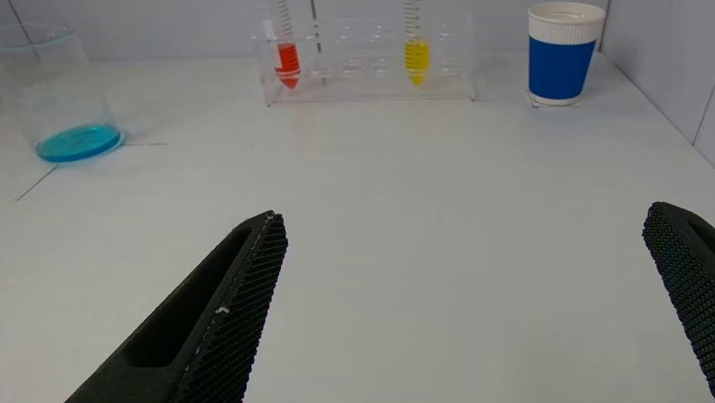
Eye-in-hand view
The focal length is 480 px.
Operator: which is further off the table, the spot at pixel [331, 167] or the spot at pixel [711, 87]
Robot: The spot at pixel [711, 87] is higher.
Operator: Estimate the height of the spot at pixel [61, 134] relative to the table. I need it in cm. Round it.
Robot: Its height is 3 centimetres.
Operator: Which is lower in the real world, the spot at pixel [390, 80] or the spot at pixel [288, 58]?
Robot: The spot at pixel [390, 80] is lower.
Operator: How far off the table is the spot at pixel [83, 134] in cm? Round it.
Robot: It's 2 centimetres up.
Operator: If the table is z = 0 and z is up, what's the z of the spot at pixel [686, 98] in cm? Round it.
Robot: Its height is 3 centimetres.
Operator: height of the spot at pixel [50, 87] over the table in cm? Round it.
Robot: Its height is 7 centimetres.
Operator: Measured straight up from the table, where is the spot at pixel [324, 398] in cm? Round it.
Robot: Its height is 0 centimetres.
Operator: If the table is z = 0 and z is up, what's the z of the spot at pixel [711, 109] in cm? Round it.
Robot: It's 4 centimetres up.
